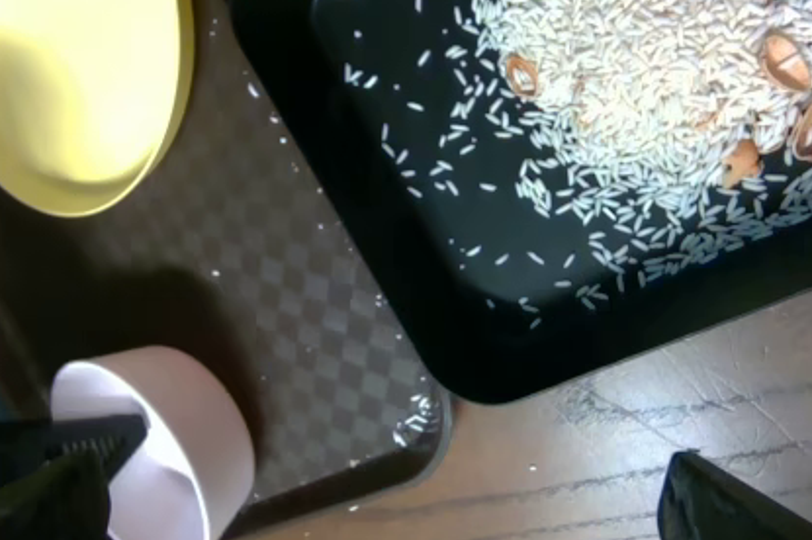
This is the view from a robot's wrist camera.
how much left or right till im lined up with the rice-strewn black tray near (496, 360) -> Right 4.7 centimeters.
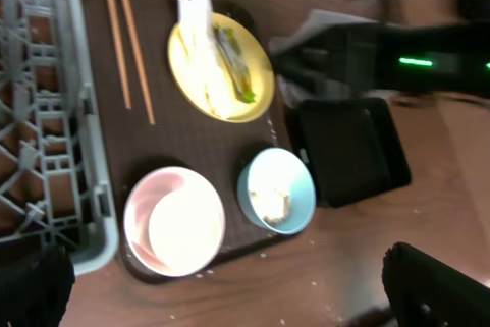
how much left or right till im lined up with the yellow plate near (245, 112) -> Right 3.3 centimeters.
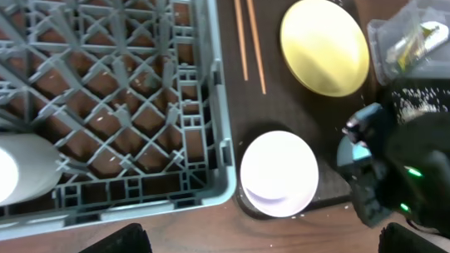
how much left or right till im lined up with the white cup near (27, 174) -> Left 20.9 centimeters.
